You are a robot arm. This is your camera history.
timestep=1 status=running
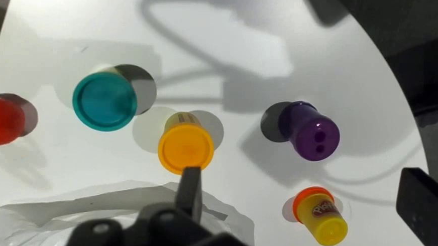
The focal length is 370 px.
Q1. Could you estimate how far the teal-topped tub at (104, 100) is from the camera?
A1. 311 millimeters

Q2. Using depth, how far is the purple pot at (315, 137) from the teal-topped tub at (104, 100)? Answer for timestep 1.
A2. 195 millimeters

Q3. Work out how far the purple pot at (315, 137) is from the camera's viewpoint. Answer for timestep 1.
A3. 352 millimeters

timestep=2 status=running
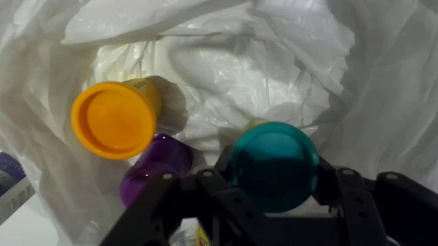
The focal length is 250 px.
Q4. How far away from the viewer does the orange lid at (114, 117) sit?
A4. 160 millimeters

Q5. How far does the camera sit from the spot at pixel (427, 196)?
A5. 104 millimeters

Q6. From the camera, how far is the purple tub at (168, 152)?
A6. 196 millimeters

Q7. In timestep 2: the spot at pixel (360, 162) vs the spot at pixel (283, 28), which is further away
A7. the spot at pixel (360, 162)

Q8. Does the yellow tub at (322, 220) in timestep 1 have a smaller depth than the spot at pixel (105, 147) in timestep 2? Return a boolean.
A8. false

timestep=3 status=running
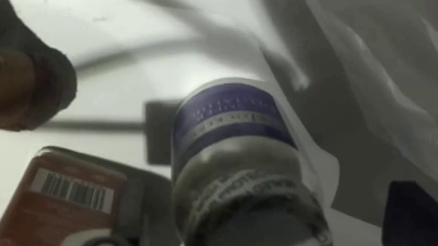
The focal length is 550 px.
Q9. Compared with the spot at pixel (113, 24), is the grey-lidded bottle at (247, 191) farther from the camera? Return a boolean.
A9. false

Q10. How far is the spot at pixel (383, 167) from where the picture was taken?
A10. 242 millimeters

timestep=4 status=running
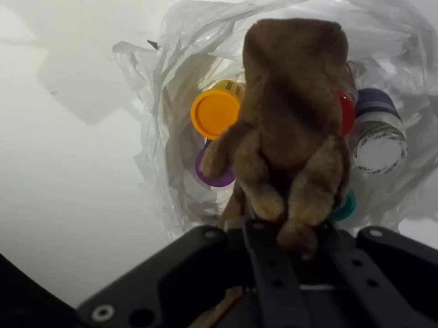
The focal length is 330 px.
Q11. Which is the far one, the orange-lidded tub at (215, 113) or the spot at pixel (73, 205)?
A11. the spot at pixel (73, 205)

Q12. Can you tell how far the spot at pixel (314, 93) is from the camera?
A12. 134 millimeters

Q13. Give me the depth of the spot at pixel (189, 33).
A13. 270 millimeters

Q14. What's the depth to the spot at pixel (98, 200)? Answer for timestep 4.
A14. 503 millimeters

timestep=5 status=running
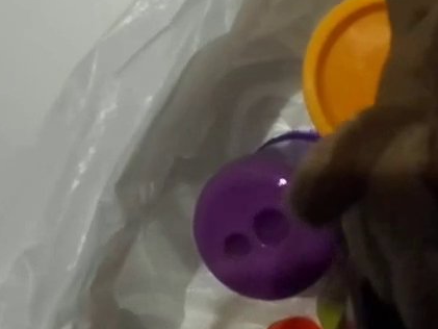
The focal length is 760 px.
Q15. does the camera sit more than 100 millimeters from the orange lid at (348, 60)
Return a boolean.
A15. true

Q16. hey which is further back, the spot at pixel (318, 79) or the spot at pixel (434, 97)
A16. the spot at pixel (318, 79)

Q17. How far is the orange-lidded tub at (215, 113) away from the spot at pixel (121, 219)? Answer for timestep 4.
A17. 282 millimeters

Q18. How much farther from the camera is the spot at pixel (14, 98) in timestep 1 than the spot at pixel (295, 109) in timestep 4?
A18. 216 millimeters

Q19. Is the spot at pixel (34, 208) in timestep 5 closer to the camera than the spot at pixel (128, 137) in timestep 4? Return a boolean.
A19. true

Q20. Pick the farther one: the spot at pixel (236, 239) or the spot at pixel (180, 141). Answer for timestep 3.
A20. the spot at pixel (180, 141)

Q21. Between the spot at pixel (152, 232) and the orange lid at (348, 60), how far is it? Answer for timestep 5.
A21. 118 millimeters

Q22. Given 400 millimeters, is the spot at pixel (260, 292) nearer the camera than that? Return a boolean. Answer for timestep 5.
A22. true

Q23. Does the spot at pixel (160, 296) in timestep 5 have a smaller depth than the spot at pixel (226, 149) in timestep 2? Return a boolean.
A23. false

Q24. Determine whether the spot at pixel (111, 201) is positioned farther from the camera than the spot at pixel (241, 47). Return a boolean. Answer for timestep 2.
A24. true

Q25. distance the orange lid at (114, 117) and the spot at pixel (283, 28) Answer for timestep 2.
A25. 123 millimeters

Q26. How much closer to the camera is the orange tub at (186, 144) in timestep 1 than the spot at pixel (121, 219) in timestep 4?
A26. 179 millimeters

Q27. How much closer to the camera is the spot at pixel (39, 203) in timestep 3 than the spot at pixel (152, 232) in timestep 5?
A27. 117 millimeters

